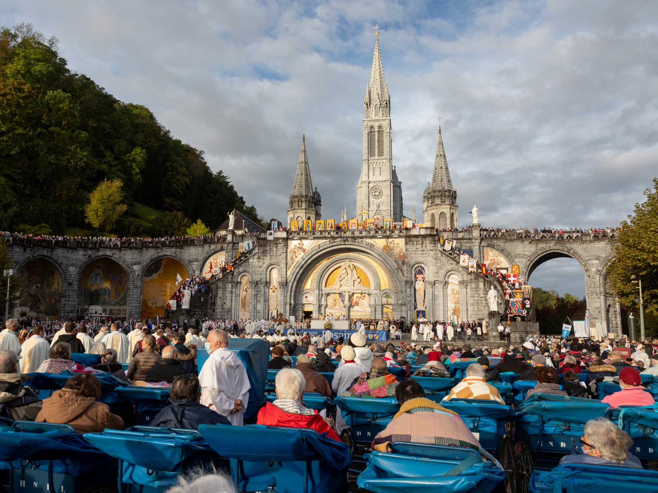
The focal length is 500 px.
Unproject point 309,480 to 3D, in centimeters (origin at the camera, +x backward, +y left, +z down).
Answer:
(-382, 15, 177)

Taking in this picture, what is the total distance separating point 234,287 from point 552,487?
34382mm

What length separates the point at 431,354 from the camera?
37.3ft

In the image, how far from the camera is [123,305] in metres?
40.1

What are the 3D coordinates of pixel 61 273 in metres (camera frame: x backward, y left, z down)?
(-37.78, 20.38, 2.04)

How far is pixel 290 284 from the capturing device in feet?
121

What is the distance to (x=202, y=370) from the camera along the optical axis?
549 cm

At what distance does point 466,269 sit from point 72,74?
45.3 meters

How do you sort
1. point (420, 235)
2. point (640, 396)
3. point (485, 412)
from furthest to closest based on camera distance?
point (420, 235), point (640, 396), point (485, 412)

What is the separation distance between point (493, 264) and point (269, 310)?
17.1 meters

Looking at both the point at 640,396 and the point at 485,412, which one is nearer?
the point at 485,412

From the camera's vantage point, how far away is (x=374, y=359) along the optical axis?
707 cm

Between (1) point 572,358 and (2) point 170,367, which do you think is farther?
(1) point 572,358

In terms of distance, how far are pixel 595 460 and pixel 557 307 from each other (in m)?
58.8

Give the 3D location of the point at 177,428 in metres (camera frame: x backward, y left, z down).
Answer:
(-4.02, 1.22, 1.47)

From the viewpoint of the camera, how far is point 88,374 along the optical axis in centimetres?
467

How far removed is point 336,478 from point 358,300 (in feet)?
109

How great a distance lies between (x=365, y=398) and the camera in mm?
6015

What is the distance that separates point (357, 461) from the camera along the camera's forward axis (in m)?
6.25

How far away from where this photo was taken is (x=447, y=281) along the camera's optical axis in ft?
115

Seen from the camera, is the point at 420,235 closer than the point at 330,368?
No

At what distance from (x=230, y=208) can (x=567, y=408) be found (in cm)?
6339

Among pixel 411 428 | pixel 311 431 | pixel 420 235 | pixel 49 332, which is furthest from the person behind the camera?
pixel 420 235
